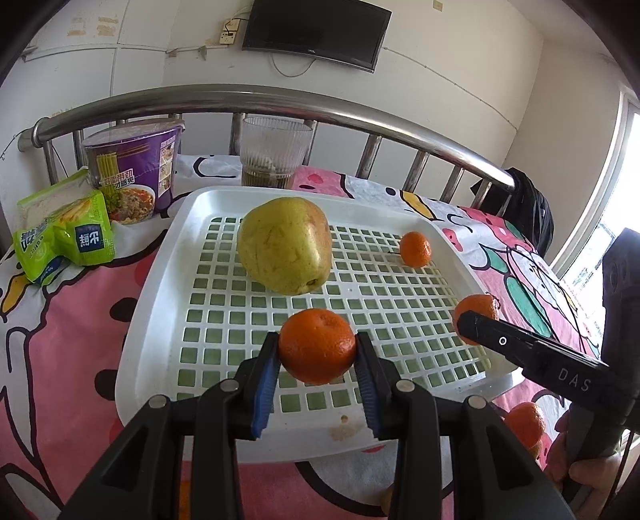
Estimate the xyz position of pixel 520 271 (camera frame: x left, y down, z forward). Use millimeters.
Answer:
(-427, -9, 382)

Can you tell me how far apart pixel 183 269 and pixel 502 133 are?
229.8cm

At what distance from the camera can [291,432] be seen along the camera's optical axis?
0.315 ft

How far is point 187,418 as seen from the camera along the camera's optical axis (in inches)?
2.45

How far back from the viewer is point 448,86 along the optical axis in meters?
1.10

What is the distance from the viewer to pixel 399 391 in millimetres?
73

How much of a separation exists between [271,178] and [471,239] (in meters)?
0.38

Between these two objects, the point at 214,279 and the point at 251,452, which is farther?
the point at 214,279

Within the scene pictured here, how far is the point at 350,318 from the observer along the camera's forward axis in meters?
0.19

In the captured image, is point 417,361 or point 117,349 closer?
point 117,349

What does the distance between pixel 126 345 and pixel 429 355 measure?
0.21m

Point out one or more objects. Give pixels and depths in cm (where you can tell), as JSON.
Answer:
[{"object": "pink cartoon bedspread", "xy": [72, 312]}, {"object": "purple noodle cup", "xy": [132, 176], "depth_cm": 18.3}, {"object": "white slotted tray", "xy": [157, 288], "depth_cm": 13.5}, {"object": "ribbed glass", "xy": [274, 148]}, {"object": "small orange", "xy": [416, 249], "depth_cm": 23.8}, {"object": "yellow-green pear", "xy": [285, 246], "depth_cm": 15.2}]

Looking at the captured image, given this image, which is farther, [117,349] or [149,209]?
[149,209]

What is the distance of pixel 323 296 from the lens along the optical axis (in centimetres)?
20.0

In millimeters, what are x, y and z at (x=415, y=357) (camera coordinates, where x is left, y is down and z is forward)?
(-77, 64, 174)

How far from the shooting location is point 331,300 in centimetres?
19.8

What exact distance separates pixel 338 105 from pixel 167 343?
0.48 metres

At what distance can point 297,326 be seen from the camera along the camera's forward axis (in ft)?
0.34
